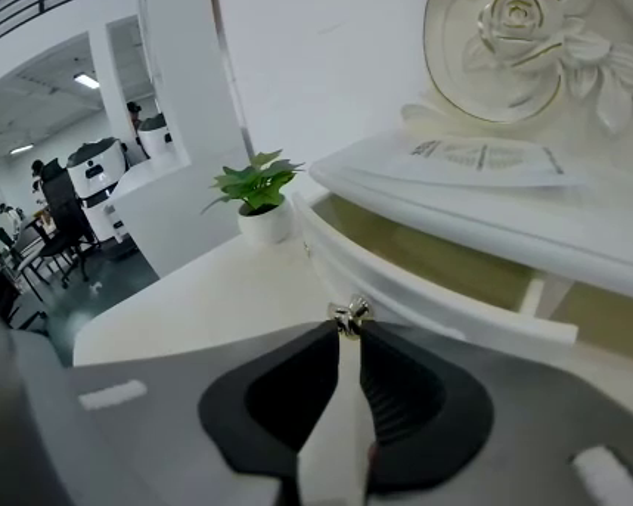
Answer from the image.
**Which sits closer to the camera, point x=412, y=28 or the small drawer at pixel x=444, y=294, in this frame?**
the small drawer at pixel x=444, y=294

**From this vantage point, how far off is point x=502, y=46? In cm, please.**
7.7 centimetres

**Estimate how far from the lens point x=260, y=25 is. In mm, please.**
408 millimetres

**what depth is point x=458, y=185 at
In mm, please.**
90 millimetres

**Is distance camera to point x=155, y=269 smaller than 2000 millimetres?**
yes

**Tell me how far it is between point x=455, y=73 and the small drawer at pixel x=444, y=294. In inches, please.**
6.9 inches

